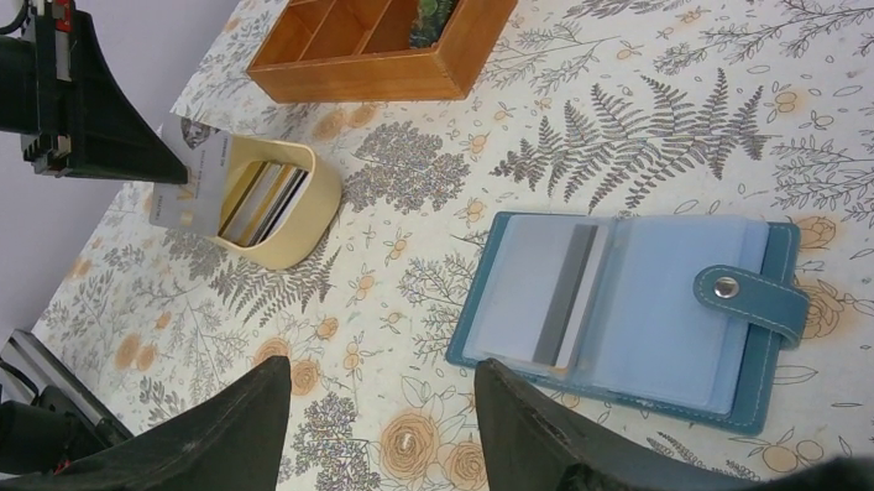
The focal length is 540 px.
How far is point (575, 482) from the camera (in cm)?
7.1
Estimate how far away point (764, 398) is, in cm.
22.4
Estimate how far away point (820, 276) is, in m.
0.24
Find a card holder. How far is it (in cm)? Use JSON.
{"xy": [697, 308], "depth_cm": 24.6}
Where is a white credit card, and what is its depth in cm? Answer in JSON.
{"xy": [188, 204], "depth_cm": 40.6}
